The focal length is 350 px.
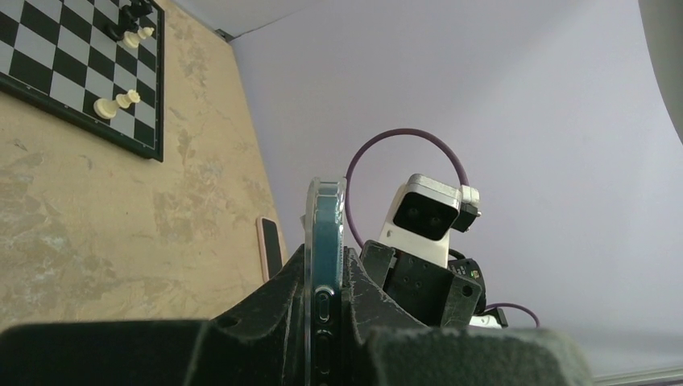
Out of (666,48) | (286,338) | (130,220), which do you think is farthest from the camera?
(666,48)

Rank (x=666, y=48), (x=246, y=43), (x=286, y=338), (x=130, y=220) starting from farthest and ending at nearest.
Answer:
1. (x=246, y=43)
2. (x=666, y=48)
3. (x=130, y=220)
4. (x=286, y=338)

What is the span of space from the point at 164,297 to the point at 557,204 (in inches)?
30.51

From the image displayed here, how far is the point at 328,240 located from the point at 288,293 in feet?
0.061

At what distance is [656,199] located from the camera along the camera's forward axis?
2.333ft

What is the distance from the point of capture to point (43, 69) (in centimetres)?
37.7

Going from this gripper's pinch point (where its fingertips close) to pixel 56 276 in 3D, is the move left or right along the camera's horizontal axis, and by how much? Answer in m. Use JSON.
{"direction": "left", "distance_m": 0.289}

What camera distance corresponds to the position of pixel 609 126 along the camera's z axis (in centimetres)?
73.5

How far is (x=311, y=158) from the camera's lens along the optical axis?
0.878 meters

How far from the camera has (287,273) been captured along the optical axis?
0.107 metres

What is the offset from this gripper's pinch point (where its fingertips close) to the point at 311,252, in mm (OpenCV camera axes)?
(-2, -8, -48)

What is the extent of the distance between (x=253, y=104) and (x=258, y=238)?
378 mm

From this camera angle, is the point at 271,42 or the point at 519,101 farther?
the point at 271,42

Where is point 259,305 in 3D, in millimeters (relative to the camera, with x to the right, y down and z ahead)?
(-21, 27, 84)

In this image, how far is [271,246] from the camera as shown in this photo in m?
0.775

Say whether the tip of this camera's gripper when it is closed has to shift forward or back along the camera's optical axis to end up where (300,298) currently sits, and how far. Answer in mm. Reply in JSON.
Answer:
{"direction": "back", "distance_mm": 54}

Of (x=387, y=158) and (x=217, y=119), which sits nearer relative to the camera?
(x=217, y=119)

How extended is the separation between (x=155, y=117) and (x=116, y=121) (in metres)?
0.080

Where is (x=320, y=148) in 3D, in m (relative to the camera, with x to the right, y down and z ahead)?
(-0.067, -0.120, 0.874)

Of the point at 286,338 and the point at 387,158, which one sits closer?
the point at 286,338

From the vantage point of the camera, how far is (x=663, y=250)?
0.705 metres

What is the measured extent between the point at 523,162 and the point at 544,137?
0.069 metres

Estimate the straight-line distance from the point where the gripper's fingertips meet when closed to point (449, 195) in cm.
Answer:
14.1

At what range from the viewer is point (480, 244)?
78.4cm

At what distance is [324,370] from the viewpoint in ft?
0.309

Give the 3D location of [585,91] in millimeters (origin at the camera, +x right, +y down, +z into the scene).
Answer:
(520, -229, 747)

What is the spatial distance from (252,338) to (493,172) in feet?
2.662
